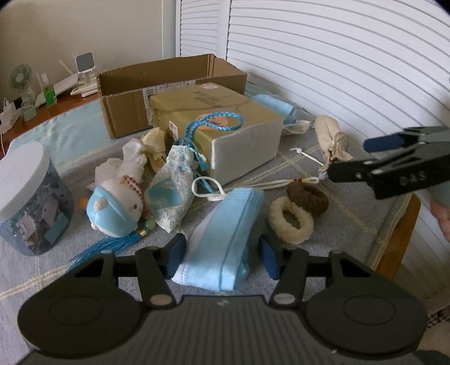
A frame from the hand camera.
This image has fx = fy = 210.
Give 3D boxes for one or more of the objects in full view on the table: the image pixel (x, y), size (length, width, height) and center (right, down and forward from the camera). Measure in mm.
- plush doll: [115, 207], [48, 32, 45], [-84, 25, 152] mm
- brown hair tie: [307, 197], [41, 29, 27], [76, 18, 184] mm

